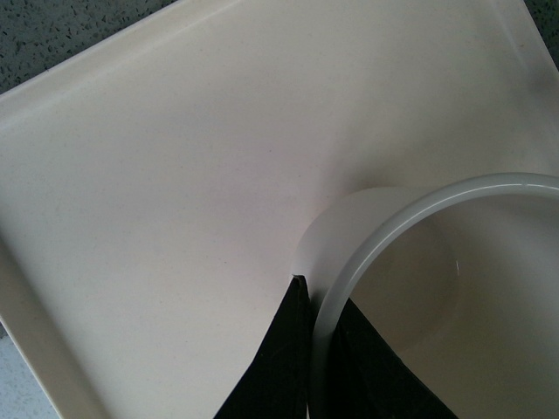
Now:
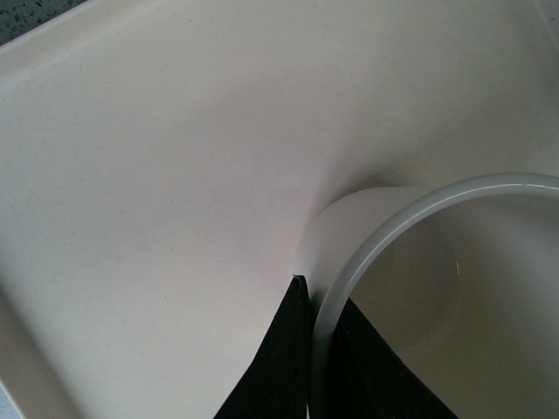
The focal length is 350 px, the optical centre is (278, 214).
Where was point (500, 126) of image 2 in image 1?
[478, 139]
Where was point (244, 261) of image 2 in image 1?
[248, 262]
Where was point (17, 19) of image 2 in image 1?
[48, 50]
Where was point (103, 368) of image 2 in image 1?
[121, 361]
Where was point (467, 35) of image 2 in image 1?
[447, 59]
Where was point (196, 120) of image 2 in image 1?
[205, 136]
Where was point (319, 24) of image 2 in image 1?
[314, 50]
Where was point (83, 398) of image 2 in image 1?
[102, 388]
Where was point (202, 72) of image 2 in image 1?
[210, 93]
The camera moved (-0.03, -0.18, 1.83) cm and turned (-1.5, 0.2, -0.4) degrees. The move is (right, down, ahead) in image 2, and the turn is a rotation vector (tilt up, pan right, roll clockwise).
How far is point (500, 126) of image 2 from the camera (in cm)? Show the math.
Match in image 1: (478, 139)
Lens distortion: small
Without the rotation = (478, 139) rotated by (1.5, -0.2, 0.4) degrees = (478, 131)
Parallax in x = 478 - 500 = -22 px
Pixels from centre = 478 - 278 = 200 px
Depth = (focal length · move right - pixels from centre · move ahead) / parallax = (350 · (-0.03) - 200 · 1.83) / (-22) = (-10.5 - 366) / (-22) = -376.5 / (-22) = 17.1 cm
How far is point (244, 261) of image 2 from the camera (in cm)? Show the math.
Match in image 1: (248, 262)
Lens distortion: small
Without the rotation = (248, 262) rotated by (1.5, -0.2, 0.4) degrees = (247, 252)
Parallax in y = 252 - 261 = -9 px, too small to triangulate
Depth by eye ≈ 16.4 cm
